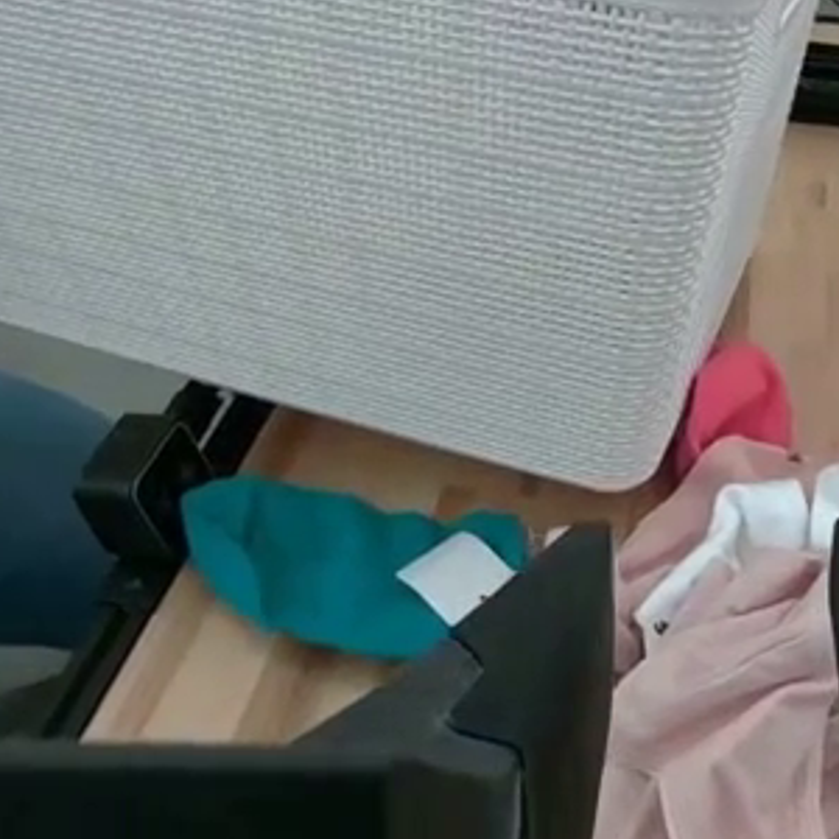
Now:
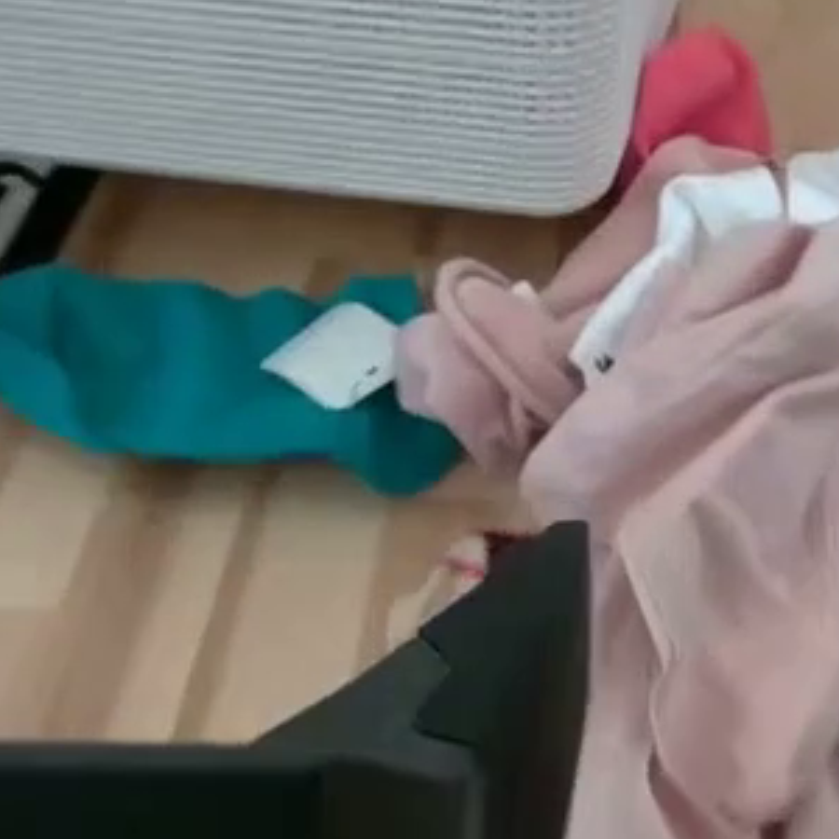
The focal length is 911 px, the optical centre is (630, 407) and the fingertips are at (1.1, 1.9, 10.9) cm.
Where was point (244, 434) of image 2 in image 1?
[377, 634]
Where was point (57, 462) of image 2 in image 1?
[232, 631]
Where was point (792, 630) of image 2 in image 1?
out of view
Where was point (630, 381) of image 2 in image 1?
[679, 660]
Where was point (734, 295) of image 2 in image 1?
[762, 600]
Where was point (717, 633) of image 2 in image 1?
out of view
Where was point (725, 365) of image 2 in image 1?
[747, 666]
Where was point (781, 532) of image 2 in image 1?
[773, 789]
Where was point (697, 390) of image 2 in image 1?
[726, 680]
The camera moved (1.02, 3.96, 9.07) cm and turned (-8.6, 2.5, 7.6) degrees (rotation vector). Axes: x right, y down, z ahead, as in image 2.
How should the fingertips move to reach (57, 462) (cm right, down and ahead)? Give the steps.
Same point in image 1: (232, 631)
Lens distortion: small
With the camera's turn undone = (232, 631) rotated by (8.6, -2.5, -7.6) degrees = (220, 546)
Shift in x = 220 - 57 = 163 px
Pixels from centre = 220 - 630 = -410 px
Depth = (focal length * move right - pixels from centre * move ahead) / shift = (911 * 1.02 - (-410) * 9.07) / 163 = (929.22 - (-3718.7)) / 163 = 4647.92 / 163 = 28.5 cm
Right of the camera ≈ -18.2 cm
Down from the camera ≈ 1.8 cm
Offset = (right, down, depth) - fingertips = (-18.2, 1.8, 28.5) - (1.1, 1.9, 10.9) = (-19.3, -0.1, 17.6) cm
Would closing now pinch that exact spot? no
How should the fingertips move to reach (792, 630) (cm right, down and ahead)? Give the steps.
Same point in image 1: out of view, so can't triangulate
Depth by eye ≈ 18.5 cm
Right of the camera = (x - centre x) * depth / focal length = (792 - 630) * 18.5 / 911 = 3.3 cm
Down from the camera = (y - centre y) * depth / focal length = (630 - 407) * 18.5 / 911 = 4.5 cm
Offset = (right, down, depth) - fingertips = (3.3, 4.5, 18.5) - (1.1, 1.9, 10.9) = (2.2, 2.6, 7.6) cm
Would closing now pinch that exact spot? no
